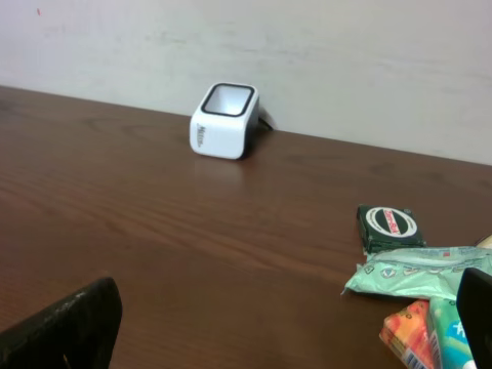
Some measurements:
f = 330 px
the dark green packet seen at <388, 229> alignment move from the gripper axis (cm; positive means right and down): [+11.3, +12.2]
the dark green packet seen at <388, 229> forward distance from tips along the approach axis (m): 0.233
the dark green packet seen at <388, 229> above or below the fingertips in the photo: above
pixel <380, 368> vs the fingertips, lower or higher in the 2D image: lower
